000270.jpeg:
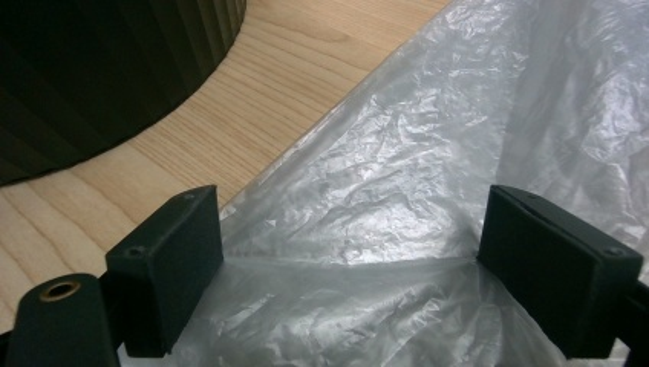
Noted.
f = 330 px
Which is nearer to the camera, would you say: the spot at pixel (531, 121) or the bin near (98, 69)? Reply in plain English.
Of the spot at pixel (531, 121) and the bin near (98, 69), the lower depth value goes to the bin near (98, 69).
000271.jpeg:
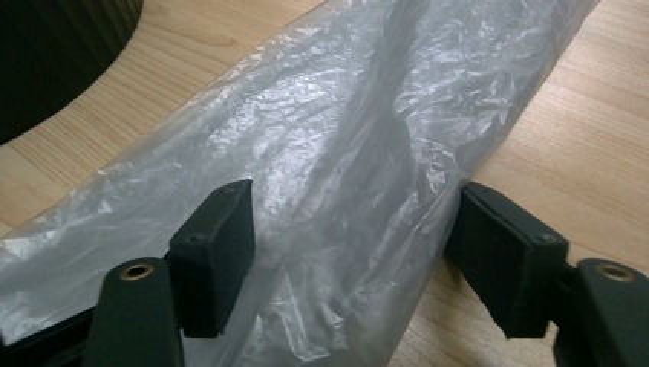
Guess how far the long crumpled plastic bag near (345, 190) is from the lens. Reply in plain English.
The long crumpled plastic bag near (345, 190) sits 92 mm from the camera.
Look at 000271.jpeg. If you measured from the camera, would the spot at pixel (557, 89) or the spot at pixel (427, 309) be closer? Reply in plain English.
Out of the spot at pixel (557, 89) and the spot at pixel (427, 309), closest to the camera is the spot at pixel (427, 309).
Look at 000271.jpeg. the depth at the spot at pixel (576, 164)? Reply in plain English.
The camera sees the spot at pixel (576, 164) at a depth of 122 mm.
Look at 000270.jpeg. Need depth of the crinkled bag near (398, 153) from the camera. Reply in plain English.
The estimated depth of the crinkled bag near (398, 153) from the camera is 117 mm.
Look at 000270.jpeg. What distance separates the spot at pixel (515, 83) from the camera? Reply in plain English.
The spot at pixel (515, 83) appears at a camera distance of 130 mm.
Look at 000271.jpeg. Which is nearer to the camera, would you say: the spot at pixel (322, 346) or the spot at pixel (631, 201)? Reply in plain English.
Of the spot at pixel (631, 201) and the spot at pixel (322, 346), the one nearer the lens is the spot at pixel (322, 346).
